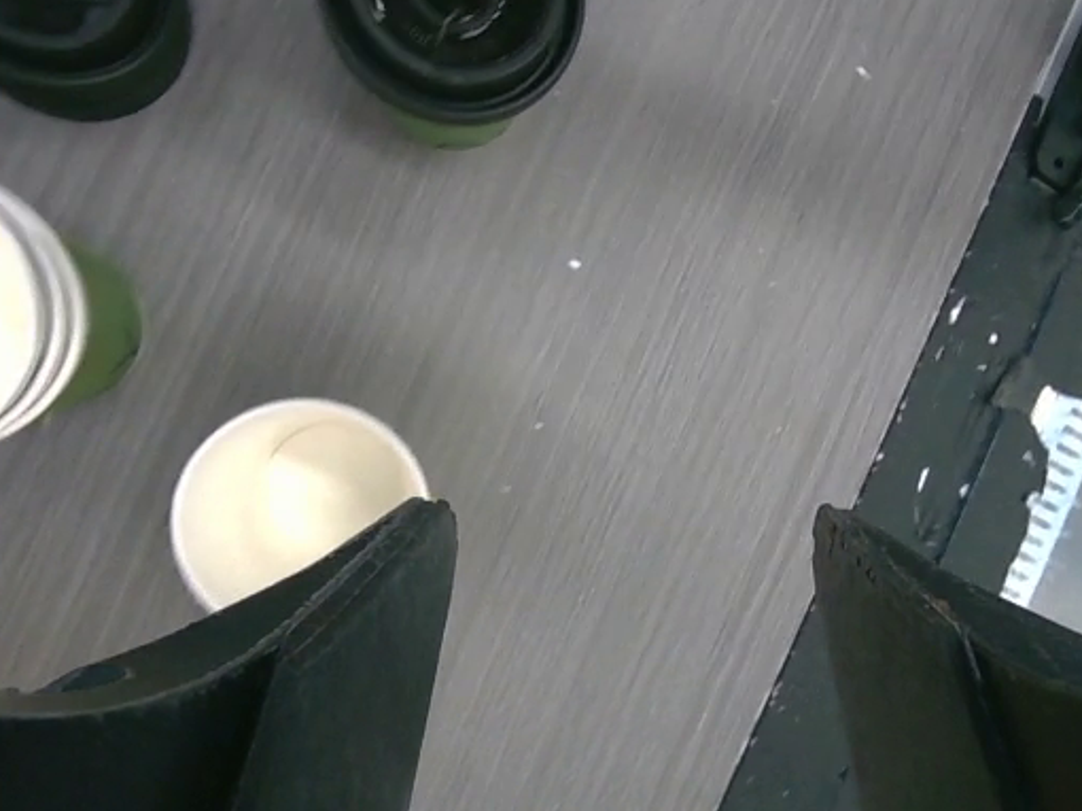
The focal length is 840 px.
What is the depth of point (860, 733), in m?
0.117
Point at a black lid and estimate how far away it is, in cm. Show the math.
Location: (461, 26)
Opposite edges: (323, 10), (582, 10)
Size in pixels = 582 - 323 = 259 px
Real size ≈ 8.5 cm
Distance = focal length * real size / size in pixels = 840 * 8.5 / 259 = 27.6 cm
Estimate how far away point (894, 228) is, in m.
0.449
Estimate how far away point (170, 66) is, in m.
0.348
